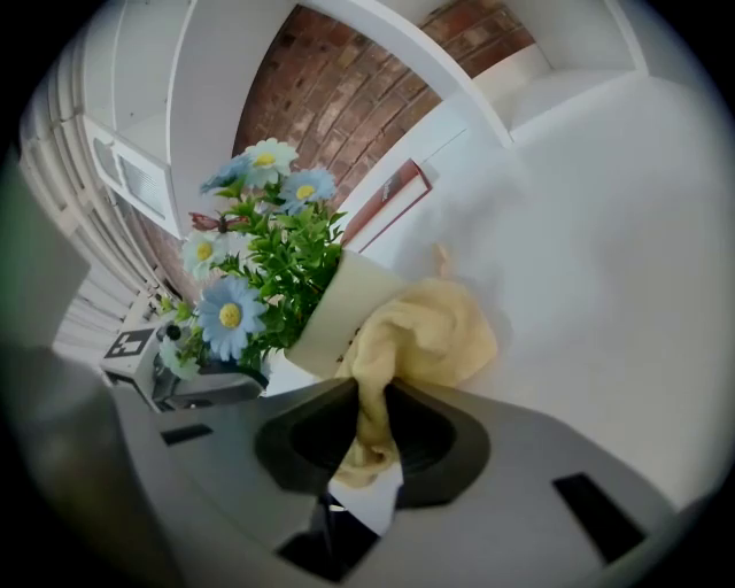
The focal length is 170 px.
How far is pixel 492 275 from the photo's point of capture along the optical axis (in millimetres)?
114

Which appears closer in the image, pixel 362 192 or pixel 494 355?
pixel 494 355

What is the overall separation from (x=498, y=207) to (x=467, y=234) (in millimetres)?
40

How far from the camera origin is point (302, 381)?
278mm

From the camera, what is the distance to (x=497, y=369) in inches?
3.29

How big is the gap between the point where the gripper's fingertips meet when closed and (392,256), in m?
0.181

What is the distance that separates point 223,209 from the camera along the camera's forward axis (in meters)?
0.527

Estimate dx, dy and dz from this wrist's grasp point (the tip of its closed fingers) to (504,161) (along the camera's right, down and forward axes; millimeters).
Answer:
(162, -208, 39)

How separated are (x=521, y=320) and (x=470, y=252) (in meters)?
0.077

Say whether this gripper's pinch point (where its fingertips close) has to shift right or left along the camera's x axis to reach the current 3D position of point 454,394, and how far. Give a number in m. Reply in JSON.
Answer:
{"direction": "right", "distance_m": 0.047}

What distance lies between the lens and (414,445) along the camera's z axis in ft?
0.245

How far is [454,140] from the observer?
0.293 m

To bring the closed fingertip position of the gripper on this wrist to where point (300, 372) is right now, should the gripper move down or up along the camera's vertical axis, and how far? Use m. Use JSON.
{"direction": "down", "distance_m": 0.104}

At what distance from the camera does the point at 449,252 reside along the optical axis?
0.161 metres

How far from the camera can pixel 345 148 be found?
1.418 ft

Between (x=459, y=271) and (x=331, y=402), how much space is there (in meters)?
0.136

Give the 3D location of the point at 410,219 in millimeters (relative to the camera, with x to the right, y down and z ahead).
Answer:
(60, -117, 262)

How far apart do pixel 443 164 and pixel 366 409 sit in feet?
1.244

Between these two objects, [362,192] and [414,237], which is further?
[362,192]

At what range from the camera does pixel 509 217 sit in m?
0.119

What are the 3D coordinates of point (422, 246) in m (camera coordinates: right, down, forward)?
(0.059, -0.056, 0.202)

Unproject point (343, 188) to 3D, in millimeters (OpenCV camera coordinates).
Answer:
(-100, -361, 545)

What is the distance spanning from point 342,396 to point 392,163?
1.631 feet

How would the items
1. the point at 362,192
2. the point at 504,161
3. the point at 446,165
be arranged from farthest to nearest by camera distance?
1. the point at 362,192
2. the point at 446,165
3. the point at 504,161

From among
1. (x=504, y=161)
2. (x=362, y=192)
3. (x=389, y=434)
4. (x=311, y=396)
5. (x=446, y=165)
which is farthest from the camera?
(x=362, y=192)

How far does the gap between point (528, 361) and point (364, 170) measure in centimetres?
59.9

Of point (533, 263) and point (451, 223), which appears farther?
point (451, 223)
